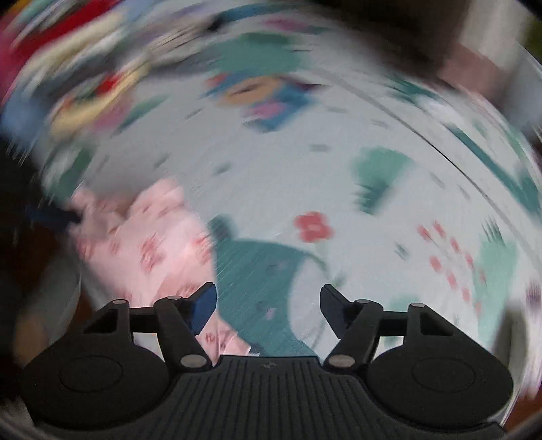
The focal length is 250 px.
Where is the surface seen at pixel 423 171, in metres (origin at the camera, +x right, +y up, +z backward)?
(0.345, 0.129, -0.477)

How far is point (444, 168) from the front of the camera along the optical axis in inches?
19.17

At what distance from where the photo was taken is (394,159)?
18.98 inches

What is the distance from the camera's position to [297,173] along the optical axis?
1.480ft

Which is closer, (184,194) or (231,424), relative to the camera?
(231,424)

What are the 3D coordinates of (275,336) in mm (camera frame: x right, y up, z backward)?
(8, -156, -338)

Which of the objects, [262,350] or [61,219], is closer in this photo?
[61,219]

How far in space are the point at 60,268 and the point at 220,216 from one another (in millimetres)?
336

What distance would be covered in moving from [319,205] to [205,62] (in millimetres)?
506

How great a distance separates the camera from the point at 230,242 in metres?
0.393

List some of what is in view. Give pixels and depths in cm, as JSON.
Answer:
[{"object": "mat", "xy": [305, 169], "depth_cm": 45.6}]

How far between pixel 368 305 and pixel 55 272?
20.49 inches

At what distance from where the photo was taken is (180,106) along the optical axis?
522mm

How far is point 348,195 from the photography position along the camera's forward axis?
438 mm

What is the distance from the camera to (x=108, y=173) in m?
0.439

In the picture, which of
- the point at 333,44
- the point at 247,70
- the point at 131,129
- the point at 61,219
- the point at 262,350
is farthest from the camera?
the point at 333,44

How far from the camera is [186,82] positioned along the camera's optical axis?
56.6 centimetres

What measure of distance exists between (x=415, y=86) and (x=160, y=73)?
0.794m
